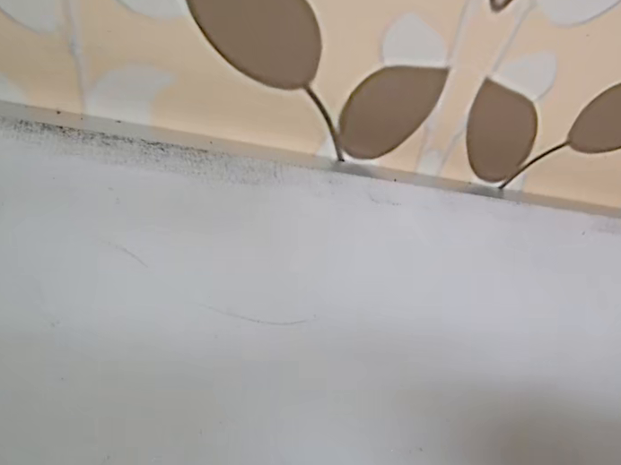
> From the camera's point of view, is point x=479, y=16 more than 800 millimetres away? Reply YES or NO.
NO
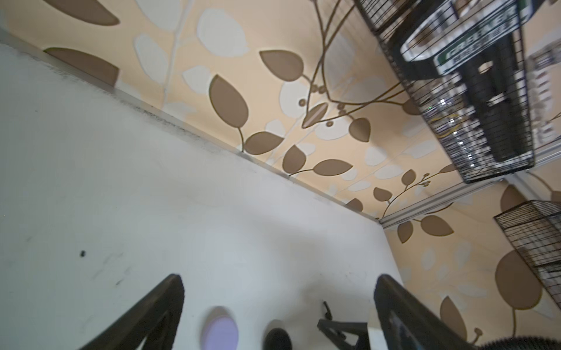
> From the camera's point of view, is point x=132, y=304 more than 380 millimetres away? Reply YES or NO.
NO
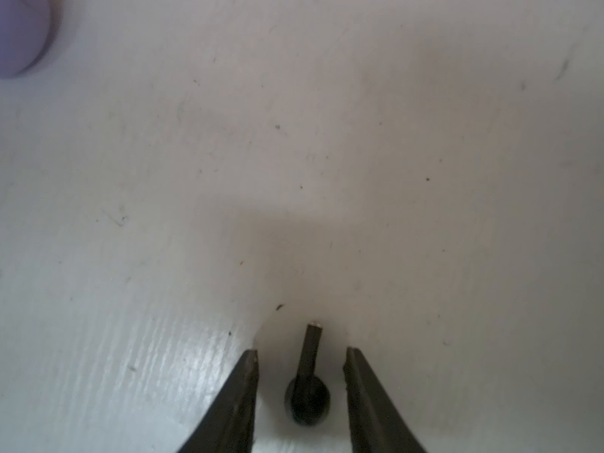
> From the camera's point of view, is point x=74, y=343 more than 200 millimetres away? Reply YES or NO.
NO
